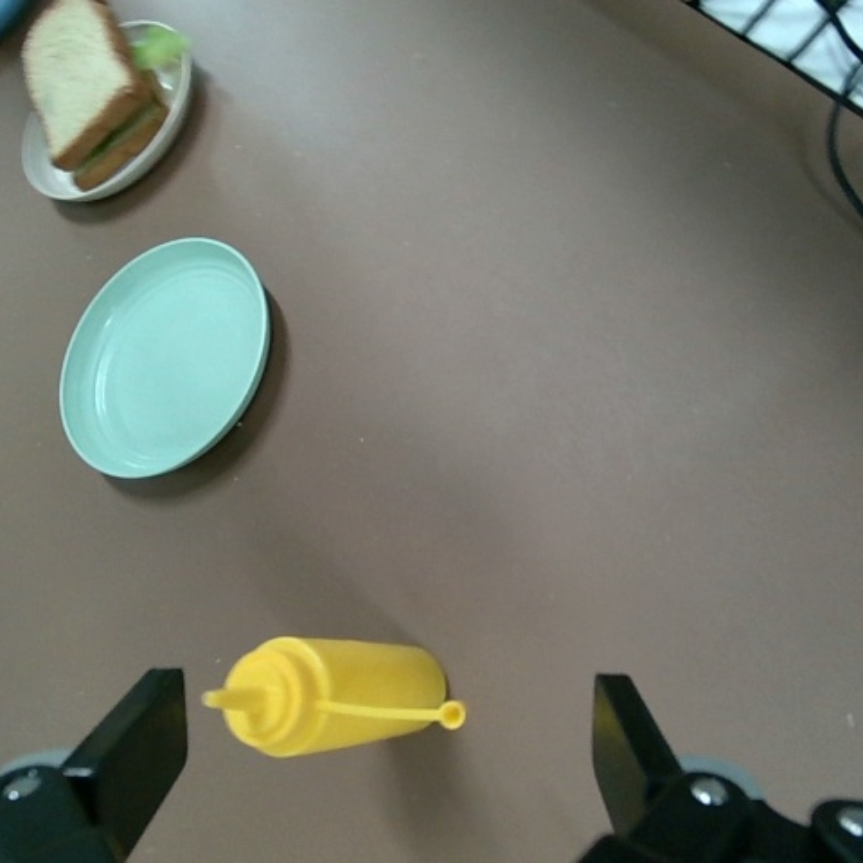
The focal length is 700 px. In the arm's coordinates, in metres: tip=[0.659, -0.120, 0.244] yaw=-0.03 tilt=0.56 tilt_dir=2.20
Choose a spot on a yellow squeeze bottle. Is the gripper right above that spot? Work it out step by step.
Yellow squeeze bottle: pixel (299, 696)
Spot straight below the gripper: (580, 671)
Error right in the image ≈ -0.084 m
Error up in the image ≈ -0.007 m
Image right, in the arm's axes = (cos(yaw), sin(yaw)) = (cos(-0.03), sin(-0.03)) = (1.000, -0.030)
Image up, in the arm's axes = (-sin(yaw), cos(yaw)) = (0.030, 1.000)
Move = error right * image right + error up * image up = -0.084 * (1.000, -0.030) + (-0.007) * (0.030, 1.000) = (-0.084, -0.004) m
Target = tip + move = (0.659, -0.120) + (-0.084, -0.004) = (0.575, -0.124) m
Length of the move = sqrt((-0.084)^2 + (-0.004)^2) = 0.084 m
Lined up (within 0.02 m)? 0.084 >= 0.02, so no
